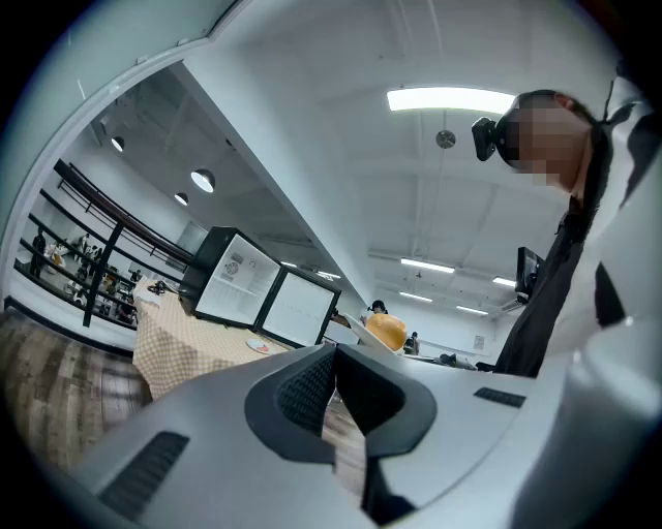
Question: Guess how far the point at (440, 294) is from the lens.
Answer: about 5.140m

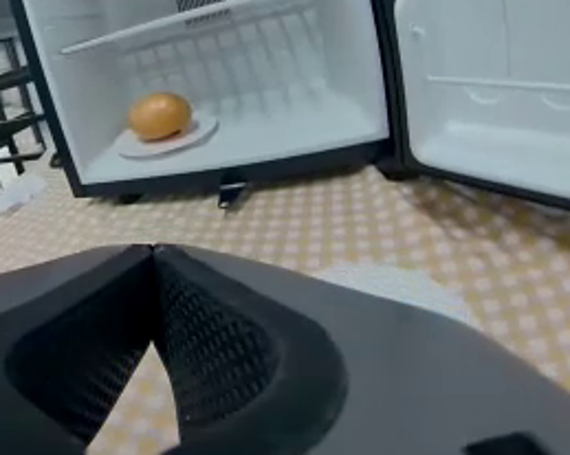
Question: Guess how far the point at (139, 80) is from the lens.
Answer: about 0.490m

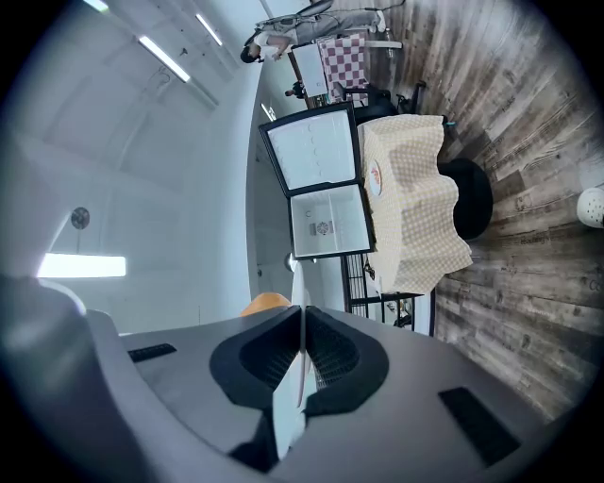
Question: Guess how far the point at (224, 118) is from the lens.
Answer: about 2.409m

